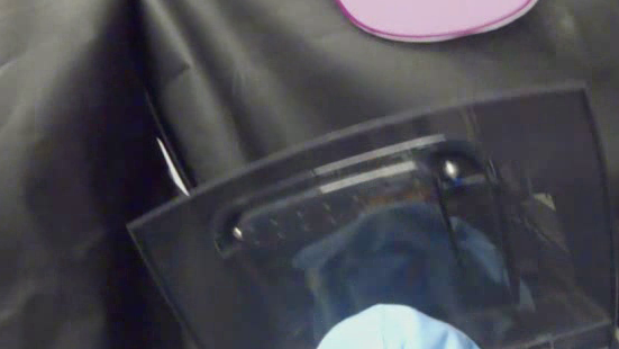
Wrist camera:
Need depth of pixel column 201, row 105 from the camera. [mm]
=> 466
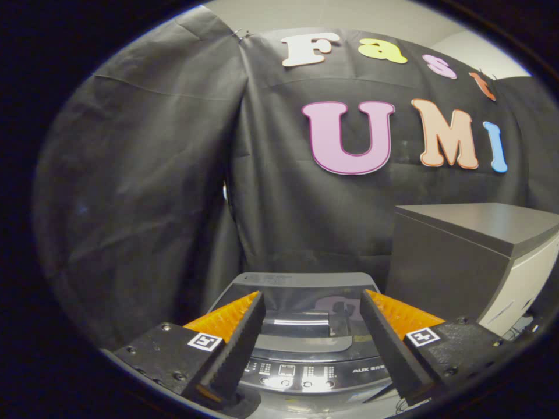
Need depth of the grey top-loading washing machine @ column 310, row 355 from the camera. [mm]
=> 199
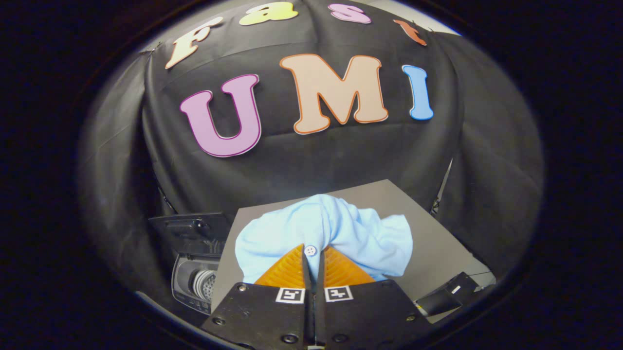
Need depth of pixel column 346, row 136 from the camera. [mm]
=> 485
